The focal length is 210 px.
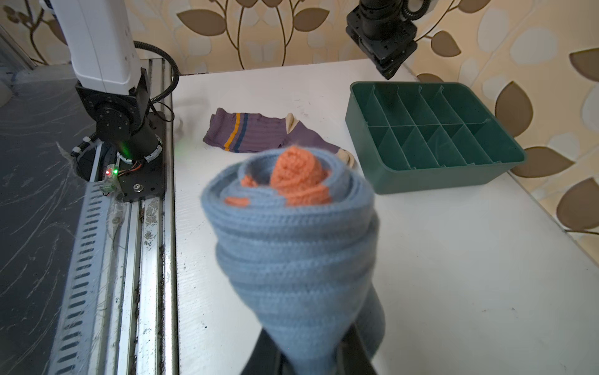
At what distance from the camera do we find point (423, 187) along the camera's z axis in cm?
41.3

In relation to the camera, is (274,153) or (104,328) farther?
(104,328)

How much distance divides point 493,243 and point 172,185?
0.60 meters

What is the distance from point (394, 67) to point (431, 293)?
34.8 centimetres

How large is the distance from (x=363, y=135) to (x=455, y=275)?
0.28 metres

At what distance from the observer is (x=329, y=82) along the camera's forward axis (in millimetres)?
601

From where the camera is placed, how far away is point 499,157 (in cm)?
43.6

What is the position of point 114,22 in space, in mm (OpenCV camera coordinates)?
(-214, -165, 232)

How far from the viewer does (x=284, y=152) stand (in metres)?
0.06

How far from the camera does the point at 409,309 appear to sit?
31.4cm

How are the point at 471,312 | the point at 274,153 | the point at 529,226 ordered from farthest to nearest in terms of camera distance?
1. the point at 529,226
2. the point at 471,312
3. the point at 274,153

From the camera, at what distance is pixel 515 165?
388 mm

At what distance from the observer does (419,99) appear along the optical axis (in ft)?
1.64

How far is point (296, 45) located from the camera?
25.82 inches

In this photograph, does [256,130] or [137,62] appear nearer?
[137,62]

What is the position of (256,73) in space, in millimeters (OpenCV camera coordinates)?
(-138, -284, 585)

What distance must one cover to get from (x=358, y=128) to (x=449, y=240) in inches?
10.13

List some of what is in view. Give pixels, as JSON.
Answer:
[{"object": "blue sock", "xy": [292, 243]}]
